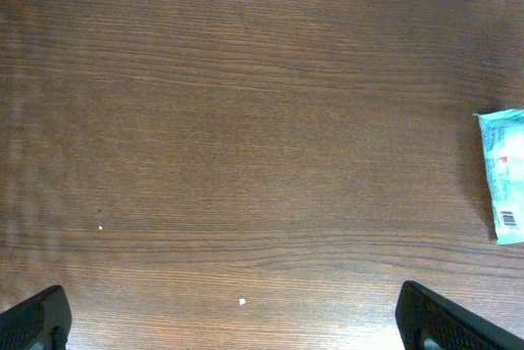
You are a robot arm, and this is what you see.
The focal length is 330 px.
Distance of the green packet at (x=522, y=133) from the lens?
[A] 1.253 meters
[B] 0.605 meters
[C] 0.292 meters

[C]

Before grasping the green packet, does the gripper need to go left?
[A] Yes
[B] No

[B]

